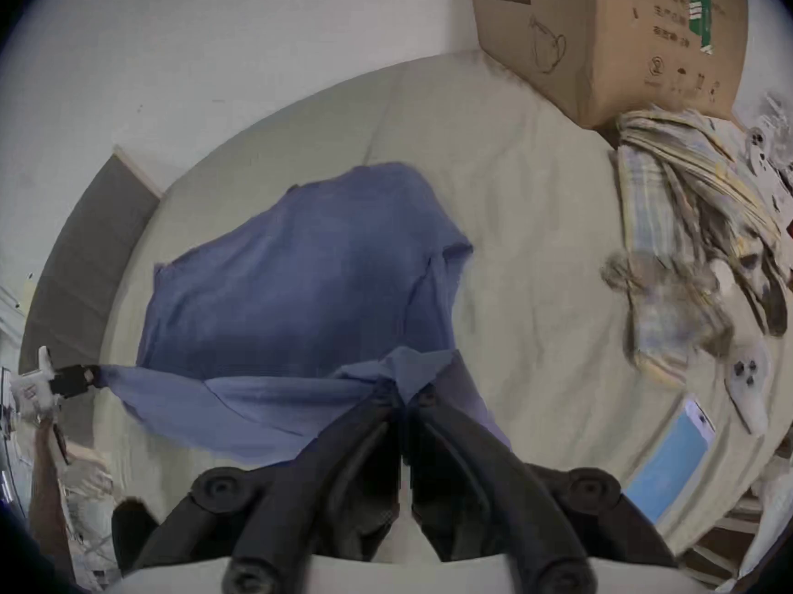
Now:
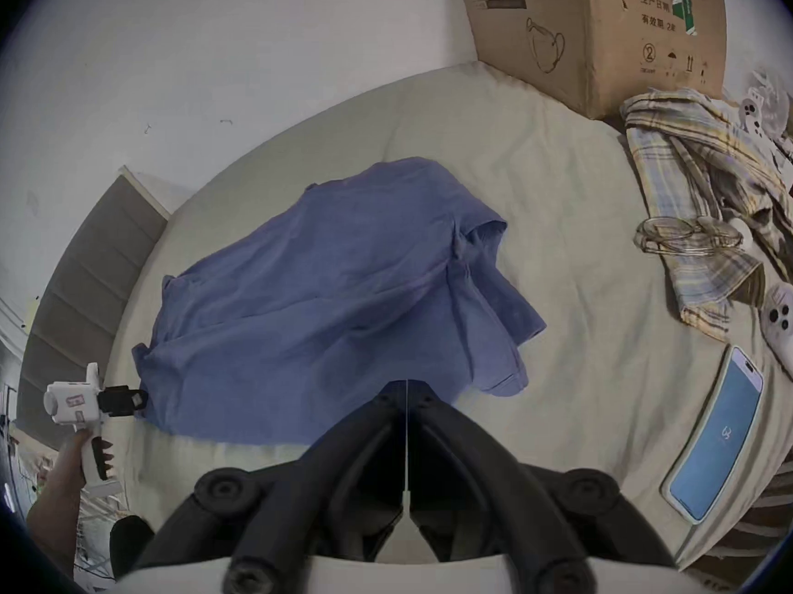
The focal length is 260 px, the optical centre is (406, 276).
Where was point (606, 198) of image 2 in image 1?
[582, 225]
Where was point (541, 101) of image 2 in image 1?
[535, 104]
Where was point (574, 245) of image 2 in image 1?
[538, 275]
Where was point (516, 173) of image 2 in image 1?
[493, 189]
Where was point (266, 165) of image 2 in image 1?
[255, 151]
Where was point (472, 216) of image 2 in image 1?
[440, 237]
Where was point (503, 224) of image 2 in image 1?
[470, 248]
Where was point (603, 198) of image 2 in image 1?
[579, 225]
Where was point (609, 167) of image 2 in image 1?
[593, 188]
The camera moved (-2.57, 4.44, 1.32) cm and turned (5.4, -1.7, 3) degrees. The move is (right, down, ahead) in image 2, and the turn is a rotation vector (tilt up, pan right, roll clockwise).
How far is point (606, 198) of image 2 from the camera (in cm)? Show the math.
In image 1: (582, 225)
Lens distortion: too large to triangulate
Depth by eye ~ 23.3 cm
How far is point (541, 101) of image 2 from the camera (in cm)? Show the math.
In image 1: (535, 104)
Lens distortion: too large to triangulate
Depth by eye ~ 39.0 cm
